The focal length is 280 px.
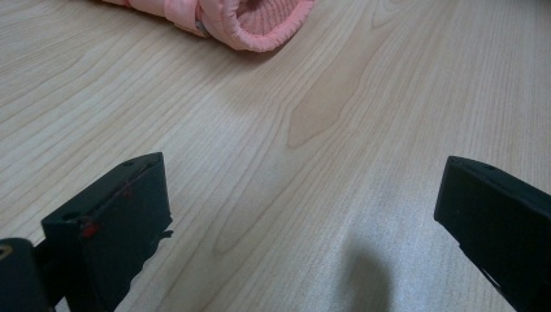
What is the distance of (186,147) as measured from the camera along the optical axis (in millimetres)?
132

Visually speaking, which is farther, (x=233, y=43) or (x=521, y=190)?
(x=233, y=43)

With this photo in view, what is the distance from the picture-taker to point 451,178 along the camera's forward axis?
0.083m

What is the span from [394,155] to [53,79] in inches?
7.14

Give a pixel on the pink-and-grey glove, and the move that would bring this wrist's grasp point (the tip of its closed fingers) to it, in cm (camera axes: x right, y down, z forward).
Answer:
(260, 21), offset (-1.9, -9.0, 5.9)

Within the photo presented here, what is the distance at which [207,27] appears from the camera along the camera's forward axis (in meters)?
0.158

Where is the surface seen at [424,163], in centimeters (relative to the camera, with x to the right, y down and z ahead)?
(7.4, 0.3, 14.0)

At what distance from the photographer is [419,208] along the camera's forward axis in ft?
0.410

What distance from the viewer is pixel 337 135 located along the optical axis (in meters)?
0.145

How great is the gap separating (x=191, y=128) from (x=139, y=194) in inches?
2.76

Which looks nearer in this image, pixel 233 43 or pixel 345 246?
pixel 345 246

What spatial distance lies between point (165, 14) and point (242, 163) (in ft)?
0.358

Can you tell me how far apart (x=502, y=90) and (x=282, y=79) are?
0.466 ft

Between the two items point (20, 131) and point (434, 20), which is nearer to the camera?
point (20, 131)

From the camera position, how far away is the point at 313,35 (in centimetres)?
19.3

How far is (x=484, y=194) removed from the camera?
72mm

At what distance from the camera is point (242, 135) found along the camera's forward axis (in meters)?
0.139

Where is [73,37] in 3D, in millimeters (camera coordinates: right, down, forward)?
(-122, -72, 169)
